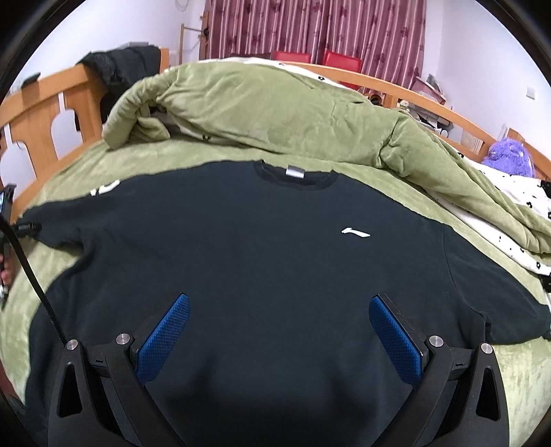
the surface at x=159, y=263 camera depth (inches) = 9.1
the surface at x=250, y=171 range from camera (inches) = 16.0
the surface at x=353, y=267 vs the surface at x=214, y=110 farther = surface at x=214, y=110
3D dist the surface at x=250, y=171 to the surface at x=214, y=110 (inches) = 10.2
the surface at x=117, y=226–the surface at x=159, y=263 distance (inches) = 4.4
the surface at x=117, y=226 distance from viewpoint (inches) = 10.0
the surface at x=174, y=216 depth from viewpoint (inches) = 11.3
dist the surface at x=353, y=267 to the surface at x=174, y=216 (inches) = 10.3
